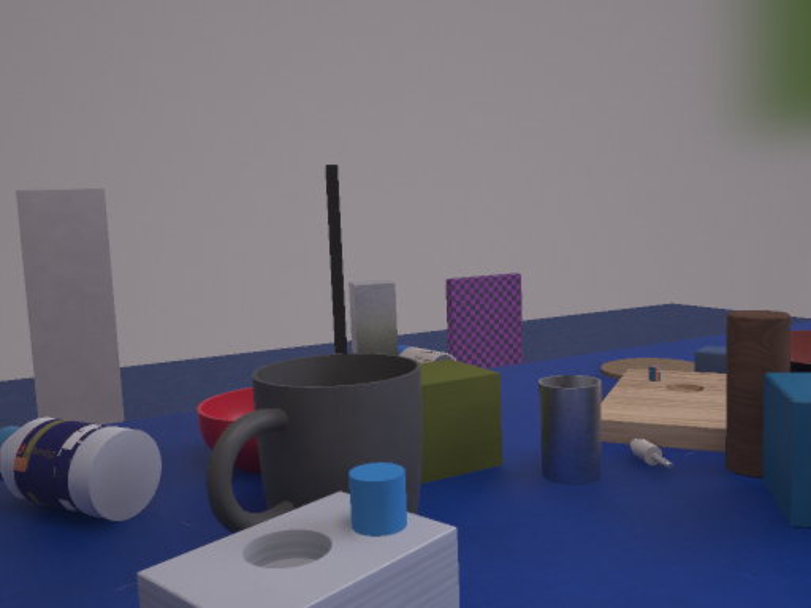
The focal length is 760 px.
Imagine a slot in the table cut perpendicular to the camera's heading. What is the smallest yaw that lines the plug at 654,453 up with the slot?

81 deg

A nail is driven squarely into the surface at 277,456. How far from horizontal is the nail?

3 deg

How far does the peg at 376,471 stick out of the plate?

2.0 centimetres

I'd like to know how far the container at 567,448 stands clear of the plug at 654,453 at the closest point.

2.9 centimetres

